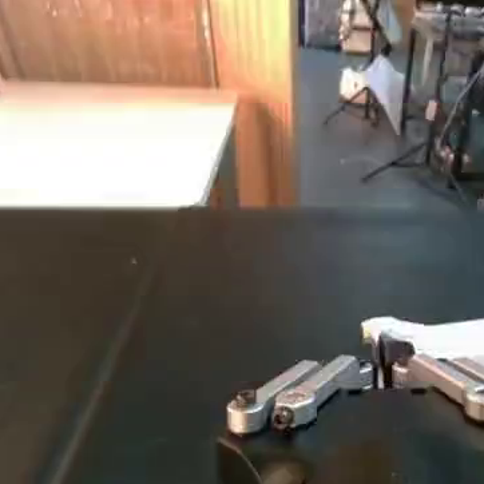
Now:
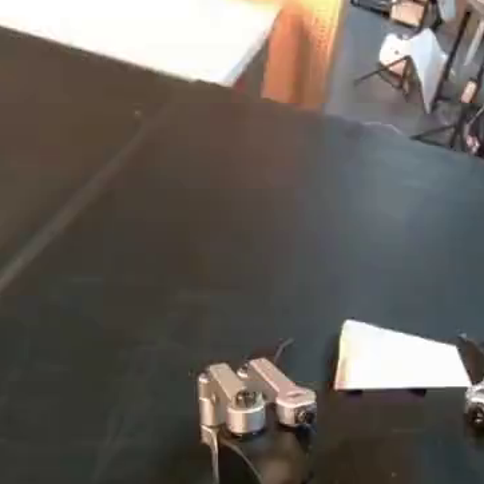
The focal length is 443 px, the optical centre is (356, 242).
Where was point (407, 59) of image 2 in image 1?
[366, 90]
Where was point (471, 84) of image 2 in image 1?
[432, 102]
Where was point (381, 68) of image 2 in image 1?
[345, 103]
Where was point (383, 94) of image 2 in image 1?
[351, 127]
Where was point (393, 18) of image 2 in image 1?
[345, 50]
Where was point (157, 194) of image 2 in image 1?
[171, 341]
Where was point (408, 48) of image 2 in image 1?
[366, 79]
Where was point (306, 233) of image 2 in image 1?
[307, 341]
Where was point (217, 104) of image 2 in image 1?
[202, 228]
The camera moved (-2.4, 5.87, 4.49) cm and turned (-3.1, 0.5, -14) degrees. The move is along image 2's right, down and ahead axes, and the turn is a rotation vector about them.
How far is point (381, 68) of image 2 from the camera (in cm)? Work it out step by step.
In image 1: (345, 103)
Lens distortion: small
Corrected for the turn = (345, 103) rotated by (3.1, -0.5, 14) degrees = (378, 77)
Parallax in y = 77 - 68 = 9 px, too small to triangulate
Estimated depth ≈ 357.0 cm
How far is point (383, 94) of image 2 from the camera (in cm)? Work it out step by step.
In image 1: (351, 127)
Lens distortion: small
Corrected for the turn = (351, 127) rotated by (3.1, -0.5, 14) degrees = (378, 103)
Parallax in y = 103 - 94 = 9 px, too small to triangulate
Estimated depth ≈ 337.1 cm
